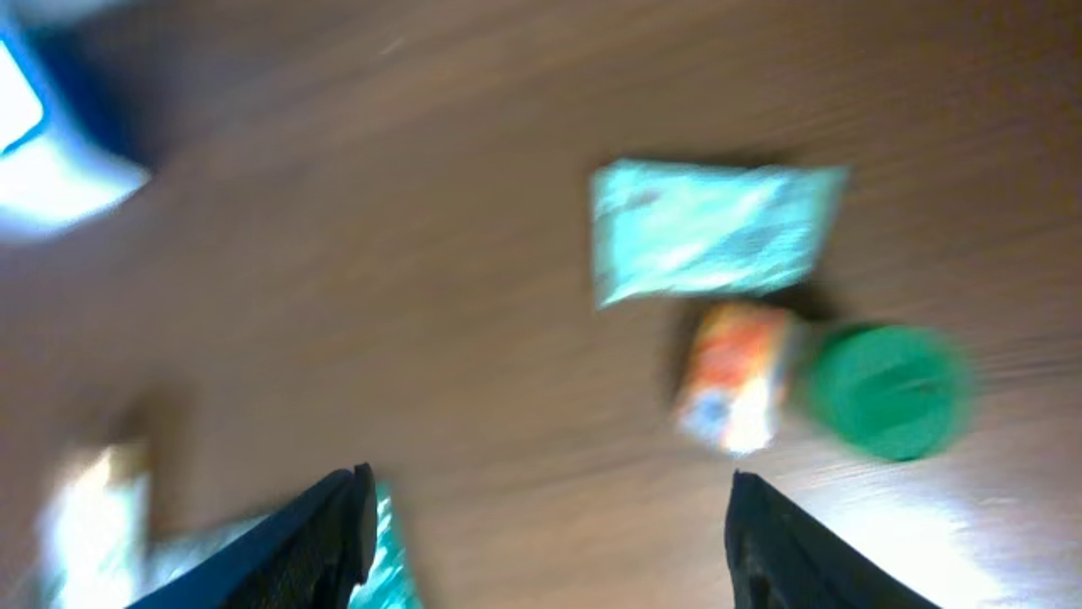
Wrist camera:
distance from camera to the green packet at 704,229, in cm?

Approximately 32.5 centimetres.

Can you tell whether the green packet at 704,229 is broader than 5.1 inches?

No.

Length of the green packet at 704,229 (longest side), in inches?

It measures roughly 5.6 inches.

